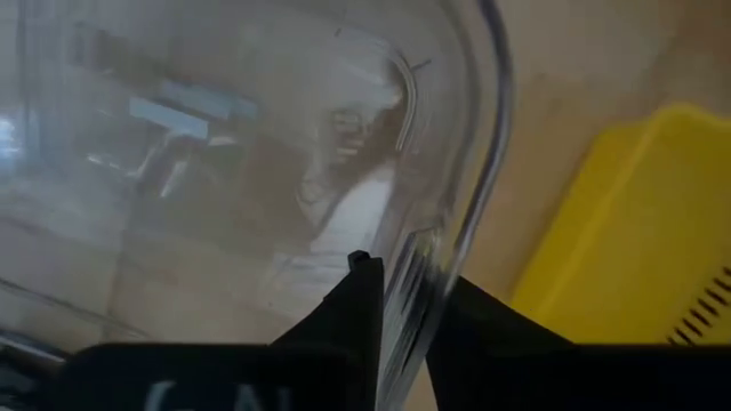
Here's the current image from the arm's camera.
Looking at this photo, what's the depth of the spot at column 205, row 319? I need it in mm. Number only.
284
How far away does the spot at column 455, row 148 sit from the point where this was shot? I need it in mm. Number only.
223
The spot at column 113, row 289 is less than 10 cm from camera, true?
No
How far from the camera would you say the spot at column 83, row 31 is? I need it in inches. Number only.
8.5
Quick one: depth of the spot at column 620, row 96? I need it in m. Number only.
0.198
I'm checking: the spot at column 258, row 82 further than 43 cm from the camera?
No
